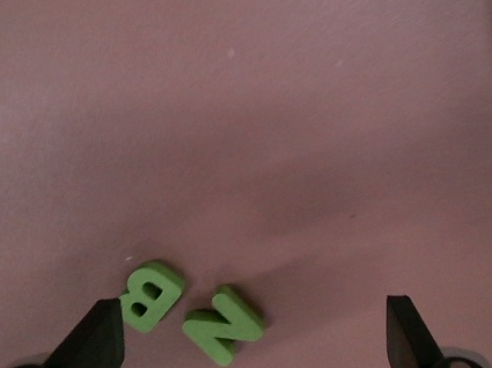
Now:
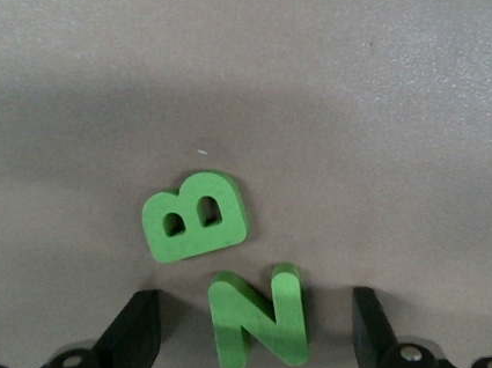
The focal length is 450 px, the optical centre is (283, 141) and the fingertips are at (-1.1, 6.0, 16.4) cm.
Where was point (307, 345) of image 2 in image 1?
[258, 322]
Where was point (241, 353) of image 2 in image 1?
[224, 351]
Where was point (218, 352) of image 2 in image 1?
[211, 358]
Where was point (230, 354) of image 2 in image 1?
[219, 355]
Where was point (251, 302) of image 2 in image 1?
[210, 321]
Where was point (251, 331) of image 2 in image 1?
[221, 336]
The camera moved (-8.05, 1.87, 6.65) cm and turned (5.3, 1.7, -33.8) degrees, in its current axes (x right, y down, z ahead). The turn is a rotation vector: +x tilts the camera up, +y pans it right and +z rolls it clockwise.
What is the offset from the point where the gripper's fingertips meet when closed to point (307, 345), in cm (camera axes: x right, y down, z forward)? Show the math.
Same point in image 1: (258, 322)
Lens distortion: small
Corrected for the turn = (258, 322) rotated by (-5.3, -1.7, 33.8) degrees = (131, 320)
Parallax in x = 131 - 307 = -176 px
Pixels from centre = 131 - 283 = -152 px
Depth = (focal length * move right - pixels from centre * move ahead) / parallax = (450 * (-8.05) - (-152) * 6.65) / (-176) = (-3622.5 - (-1010.8)) / (-176) = -2611.7 / (-176) = 14.8 cm
Right of the camera = (x - centre x) * depth / focal length = (307 - 283) * 14.8 / 450 = 0.8 cm
Down from the camera = (y - centre y) * depth / focal length = (345 - 141) * 14.8 / 450 = 6.7 cm
From the fingertips = (right, down, depth) - fingertips = (0.8, 6.7, 14.8) - (-1.1, 6.0, 16.4) = (1.9, 0.7, -1.6) cm
Is that point where the fingertips would close? yes
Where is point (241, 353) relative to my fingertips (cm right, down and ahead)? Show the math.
Same point in image 1: (224, 351)
Lens distortion: small
Corrected for the turn = (224, 351) rotated by (-5.3, -1.7, 33.8) degrees = (83, 326)
Parallax in x = 83 - 241 = -158 px
Pixels from centre = 83 - 283 = -200 px
Depth = (focal length * move right - pixels from centre * move ahead) / parallax = (450 * (-8.05) - (-200) * 6.65) / (-158) = (-3622.5 - (-1330)) / (-158) = -2292.5 / (-158) = 14.5 cm
Right of the camera = (x - centre x) * depth / focal length = (241 - 283) * 14.5 / 450 = -1.4 cm
Down from the camera = (y - centre y) * depth / focal length = (353 - 141) * 14.5 / 450 = 6.8 cm
From the fingertips = (right, down, depth) - fingertips = (-1.4, 6.8, 14.5) - (-1.1, 6.0, 16.4) = (-0.3, 0.8, -1.9) cm
Is that point where the fingertips would close? yes
